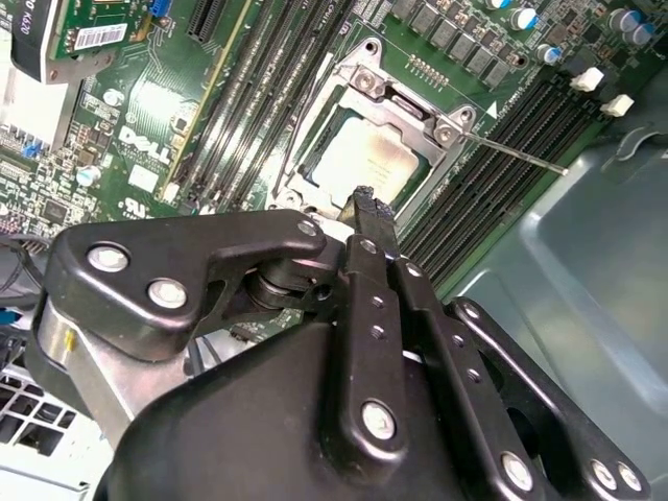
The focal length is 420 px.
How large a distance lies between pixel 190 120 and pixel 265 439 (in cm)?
18.0

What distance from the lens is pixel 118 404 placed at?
0.062 m

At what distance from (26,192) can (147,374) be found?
212 mm

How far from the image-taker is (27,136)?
201mm

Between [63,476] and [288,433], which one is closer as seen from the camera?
[288,433]

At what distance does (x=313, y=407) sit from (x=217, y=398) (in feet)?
0.052

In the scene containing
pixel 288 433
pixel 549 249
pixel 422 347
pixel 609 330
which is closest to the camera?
pixel 288 433

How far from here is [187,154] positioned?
0.633 feet

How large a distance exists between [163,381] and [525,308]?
0.584 ft

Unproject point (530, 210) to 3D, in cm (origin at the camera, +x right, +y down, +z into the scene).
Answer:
(10.9, -2.1, 22.6)

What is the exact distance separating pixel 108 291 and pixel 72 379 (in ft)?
0.069

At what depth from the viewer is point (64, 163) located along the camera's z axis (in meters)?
0.213

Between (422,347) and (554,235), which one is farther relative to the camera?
(554,235)

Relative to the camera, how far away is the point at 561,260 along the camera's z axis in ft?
0.647

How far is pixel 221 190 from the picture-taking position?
8.48 inches

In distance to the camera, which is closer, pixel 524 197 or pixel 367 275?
pixel 367 275

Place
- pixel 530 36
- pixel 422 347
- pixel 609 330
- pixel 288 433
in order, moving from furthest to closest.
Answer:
1. pixel 530 36
2. pixel 609 330
3. pixel 422 347
4. pixel 288 433

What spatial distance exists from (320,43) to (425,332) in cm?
14.3

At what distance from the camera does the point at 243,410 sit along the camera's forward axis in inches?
2.38

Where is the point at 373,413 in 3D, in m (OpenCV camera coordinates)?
(0.006, 0.025, 0.062)

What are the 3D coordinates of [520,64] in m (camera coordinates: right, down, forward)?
(0.086, -0.084, 0.187)

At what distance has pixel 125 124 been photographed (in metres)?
0.203

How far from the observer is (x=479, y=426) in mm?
70
